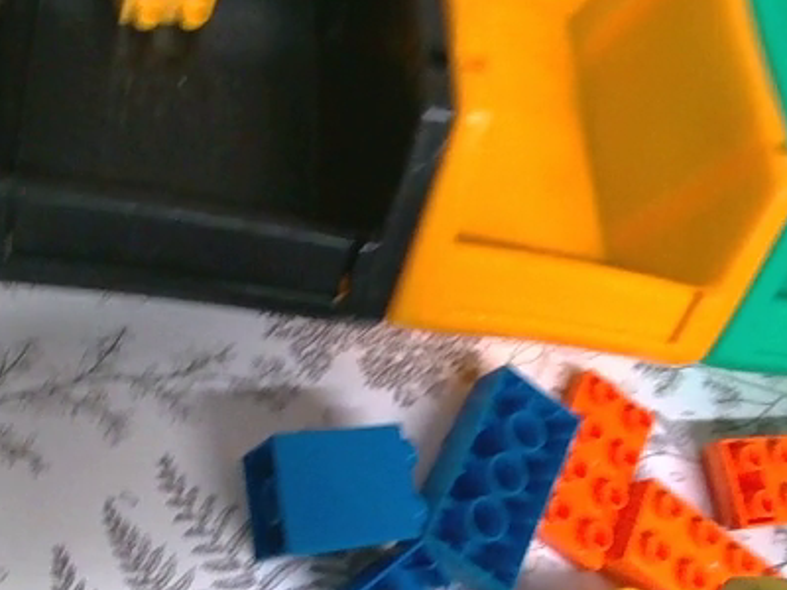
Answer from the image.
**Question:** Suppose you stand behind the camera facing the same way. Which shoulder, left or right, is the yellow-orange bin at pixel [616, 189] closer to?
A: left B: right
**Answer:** B: right

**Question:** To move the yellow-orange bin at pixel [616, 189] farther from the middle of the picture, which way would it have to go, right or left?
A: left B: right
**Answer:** B: right

